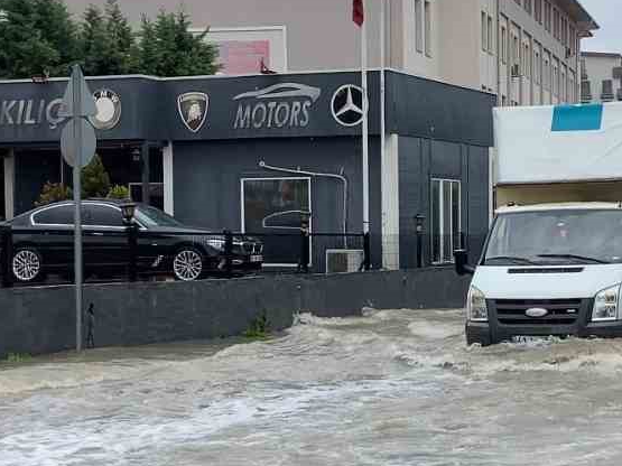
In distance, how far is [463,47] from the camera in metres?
56.1

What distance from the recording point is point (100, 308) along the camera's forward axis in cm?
2141

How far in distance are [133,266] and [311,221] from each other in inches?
507

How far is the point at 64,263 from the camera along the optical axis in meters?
24.5

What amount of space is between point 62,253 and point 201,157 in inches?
458

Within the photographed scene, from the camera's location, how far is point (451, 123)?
3828 cm

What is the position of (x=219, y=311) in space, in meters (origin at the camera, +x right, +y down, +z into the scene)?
(-1.37, 1.19, 24.28)

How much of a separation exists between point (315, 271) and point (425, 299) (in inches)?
165

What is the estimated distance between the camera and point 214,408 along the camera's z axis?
14.9 metres

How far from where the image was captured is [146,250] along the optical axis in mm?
26264

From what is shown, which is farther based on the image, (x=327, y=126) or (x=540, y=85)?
(x=540, y=85)

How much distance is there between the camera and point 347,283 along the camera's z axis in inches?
1138

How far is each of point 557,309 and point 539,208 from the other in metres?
2.21

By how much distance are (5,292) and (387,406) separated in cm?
637

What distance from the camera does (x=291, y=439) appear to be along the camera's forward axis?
1267 cm

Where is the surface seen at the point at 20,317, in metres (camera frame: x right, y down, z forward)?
(-3.49, 1.03, 19.84)

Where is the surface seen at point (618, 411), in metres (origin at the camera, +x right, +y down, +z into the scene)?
(2.70, 1.57, 13.93)

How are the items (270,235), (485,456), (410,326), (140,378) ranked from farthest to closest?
1. (270,235)
2. (410,326)
3. (140,378)
4. (485,456)

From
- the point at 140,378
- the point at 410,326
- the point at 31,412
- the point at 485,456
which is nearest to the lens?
the point at 485,456

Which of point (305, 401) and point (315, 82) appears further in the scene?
point (315, 82)

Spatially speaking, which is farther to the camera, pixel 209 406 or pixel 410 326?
pixel 410 326

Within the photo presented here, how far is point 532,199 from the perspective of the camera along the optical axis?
2132 cm

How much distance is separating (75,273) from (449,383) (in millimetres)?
5414
